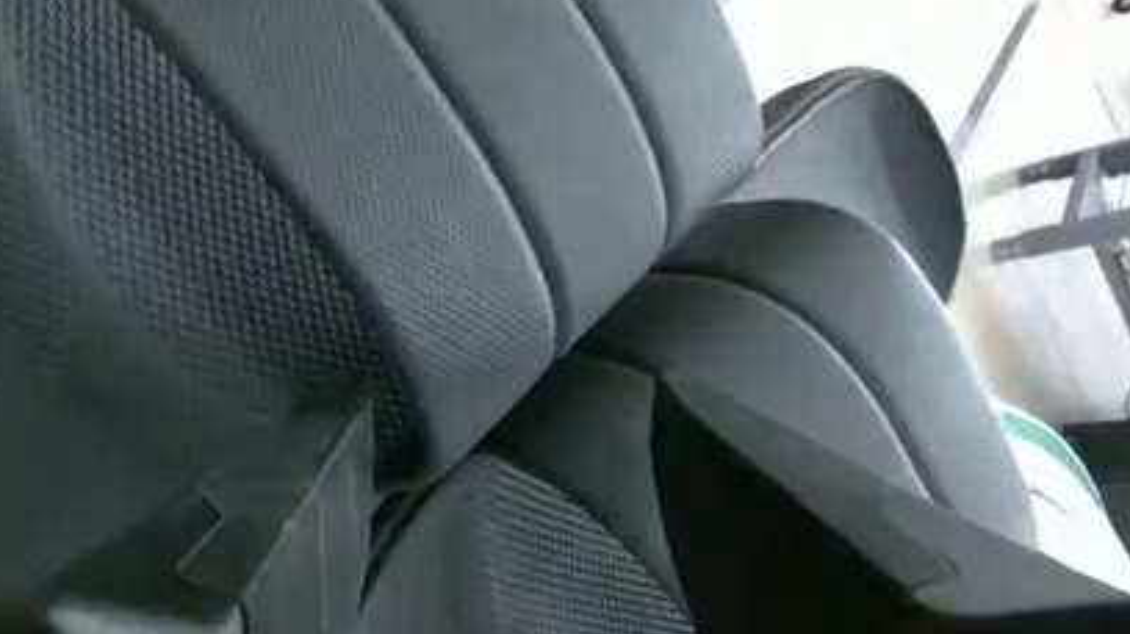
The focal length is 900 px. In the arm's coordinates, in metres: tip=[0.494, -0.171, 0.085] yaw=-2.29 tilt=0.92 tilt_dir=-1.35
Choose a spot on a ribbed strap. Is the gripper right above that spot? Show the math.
Ribbed strap: at (372, 34)
Going straight down, the gripper lands at: (492, 415)
Gap right in the image ~ -0.023 m
Gap up in the image ~ 0.043 m
Image right, in the arm's axes = (cos(yaw), sin(yaw)) = (cos(-2.29), sin(-2.29)) = (-0.659, -0.752)
Image up, in the arm's axes = (-sin(yaw), cos(yaw)) = (0.752, -0.659)
Move = gap right * image right + gap up * image up = -0.023 * (-0.659, -0.752) + 0.043 * (0.752, -0.659) = (0.047, -0.011) m
Target = tip + move = (0.494, -0.171) + (0.047, -0.011) = (0.541, -0.182) m
Length of the move = sqrt(0.047**2 + (-0.011)**2) = 0.048 m
Lined up (within 0.02 m)? 0.048 >= 0.02, so no
